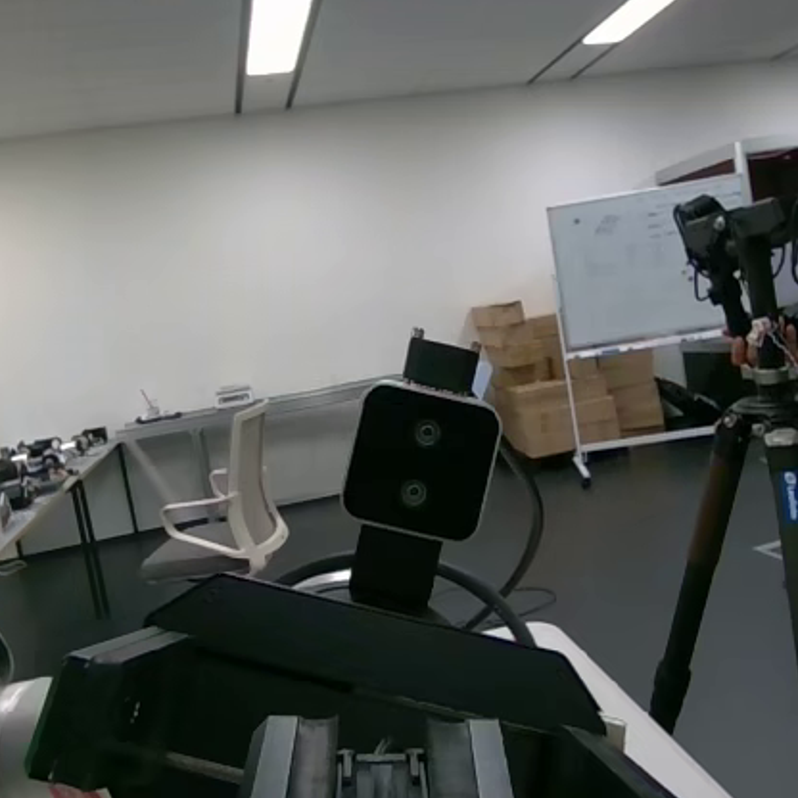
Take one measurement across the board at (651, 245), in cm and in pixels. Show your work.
True span ≈ 91.6 cm
Opposite edges: (644, 191), (665, 337)
Span in the image = √((665 - 644)² + (337 - 191)²) = 148 px
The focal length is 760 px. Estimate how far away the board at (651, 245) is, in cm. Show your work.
Distance from the camera = focal length · true span / span in the image = 760 · 91.6 / 148 = 470.4 cm
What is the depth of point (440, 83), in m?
4.965
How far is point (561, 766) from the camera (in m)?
0.161
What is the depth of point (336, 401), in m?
4.945
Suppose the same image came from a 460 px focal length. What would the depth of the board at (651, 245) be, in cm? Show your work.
Distance from the camera = focal length · true span / span in the image = 460 · 91.6 / 148 = 284.7 cm
